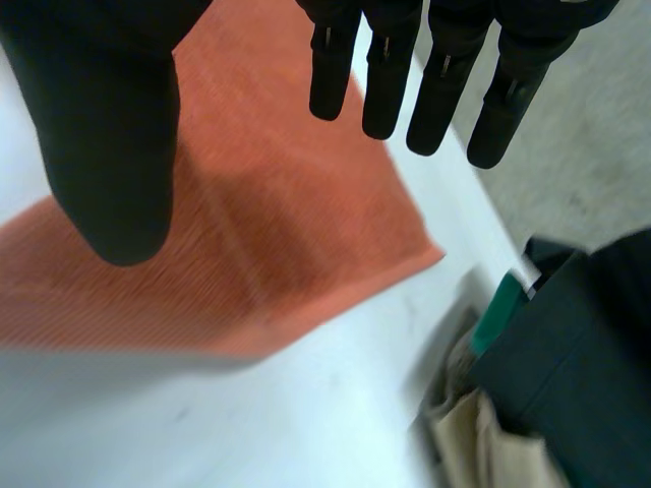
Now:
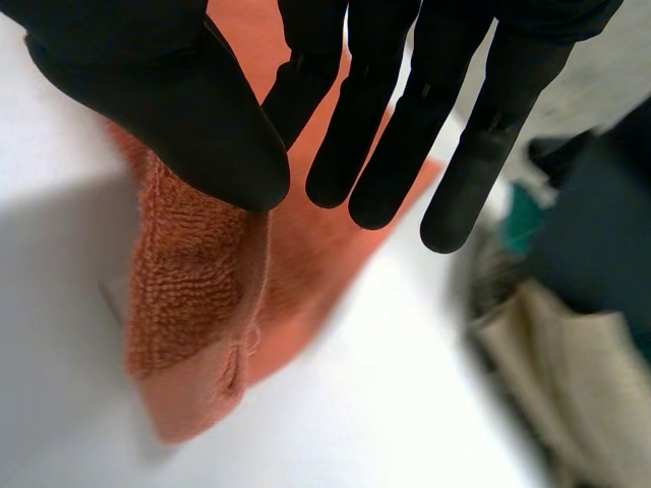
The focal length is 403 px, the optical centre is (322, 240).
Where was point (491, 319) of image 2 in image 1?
[445, 412]
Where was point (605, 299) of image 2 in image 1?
[540, 425]
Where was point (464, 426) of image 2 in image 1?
out of view
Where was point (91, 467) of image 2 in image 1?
out of view
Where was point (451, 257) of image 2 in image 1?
[428, 339]
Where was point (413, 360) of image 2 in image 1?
[356, 438]
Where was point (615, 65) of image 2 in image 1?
[647, 169]
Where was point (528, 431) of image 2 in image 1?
out of view
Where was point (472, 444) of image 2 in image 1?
out of view
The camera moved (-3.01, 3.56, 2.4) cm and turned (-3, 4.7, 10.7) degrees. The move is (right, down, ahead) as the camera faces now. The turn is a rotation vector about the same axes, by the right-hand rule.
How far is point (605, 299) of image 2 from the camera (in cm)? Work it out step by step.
Match in image 1: (540, 425)
Lens distortion: small
Without the rotation = (540, 425) rotated by (3, -4.7, -10.7) degrees = (522, 355)
Disparity in x = 522 - 605 = -83 px
Pixels from centre = 522 - 322 = 200 px
Depth = (focal length * move right - pixels from centre * move ahead) / disparity = (403 * (-3.01) - 200 * 2.4) / (-83) = (-1213.03 - 480) / (-83) = -1693.03 / (-83) = 20.4 cm
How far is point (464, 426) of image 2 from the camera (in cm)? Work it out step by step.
Match in image 1: out of view, so can't triangulate
Depth by eye ≈ 23.0 cm
